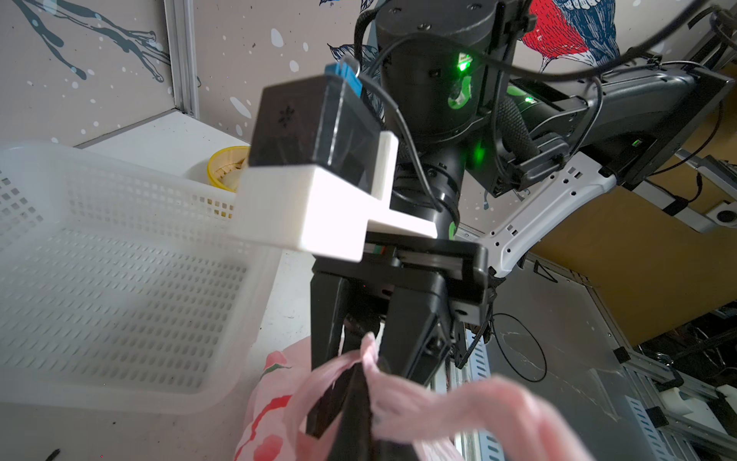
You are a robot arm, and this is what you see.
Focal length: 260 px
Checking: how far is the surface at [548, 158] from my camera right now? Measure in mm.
184 millimetres.
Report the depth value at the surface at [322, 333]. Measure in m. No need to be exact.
0.13 metres.
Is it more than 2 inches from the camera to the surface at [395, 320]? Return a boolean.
True
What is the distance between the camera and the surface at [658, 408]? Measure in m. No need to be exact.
0.52 metres.
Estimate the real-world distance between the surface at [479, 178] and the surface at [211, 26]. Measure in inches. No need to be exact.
29 inches.
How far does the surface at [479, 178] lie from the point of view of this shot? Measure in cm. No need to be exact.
21 centimetres.
